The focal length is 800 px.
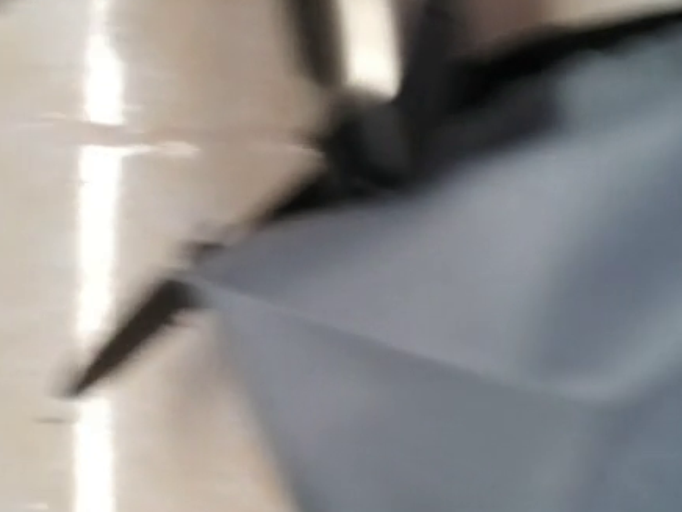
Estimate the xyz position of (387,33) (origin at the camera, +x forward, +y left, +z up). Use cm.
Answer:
(13.1, -0.8, 3.7)

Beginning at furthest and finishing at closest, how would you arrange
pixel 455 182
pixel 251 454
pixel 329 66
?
1. pixel 251 454
2. pixel 455 182
3. pixel 329 66

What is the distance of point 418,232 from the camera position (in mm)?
155

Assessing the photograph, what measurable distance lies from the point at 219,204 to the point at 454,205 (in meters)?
0.08

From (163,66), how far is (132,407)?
95 mm

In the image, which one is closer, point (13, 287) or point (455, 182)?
point (455, 182)

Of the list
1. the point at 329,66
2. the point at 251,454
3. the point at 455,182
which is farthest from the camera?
the point at 251,454

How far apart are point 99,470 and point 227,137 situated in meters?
0.10

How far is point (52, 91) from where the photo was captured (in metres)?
0.22

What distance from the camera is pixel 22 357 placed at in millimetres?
210

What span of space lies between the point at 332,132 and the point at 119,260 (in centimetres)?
9.5

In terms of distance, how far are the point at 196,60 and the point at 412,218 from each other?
97mm

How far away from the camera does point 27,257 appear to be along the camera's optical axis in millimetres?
213

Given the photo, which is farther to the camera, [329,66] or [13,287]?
[13,287]

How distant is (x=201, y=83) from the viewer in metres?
0.22

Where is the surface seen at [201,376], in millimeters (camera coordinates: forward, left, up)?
(207, 37, -32)

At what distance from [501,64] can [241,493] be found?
0.428ft

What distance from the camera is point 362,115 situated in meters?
0.14

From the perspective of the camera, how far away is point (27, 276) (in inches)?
8.37

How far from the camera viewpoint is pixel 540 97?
0.636 ft

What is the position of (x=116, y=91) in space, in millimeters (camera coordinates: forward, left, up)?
(219, 64, 47)

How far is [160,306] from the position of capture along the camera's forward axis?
0.16 metres
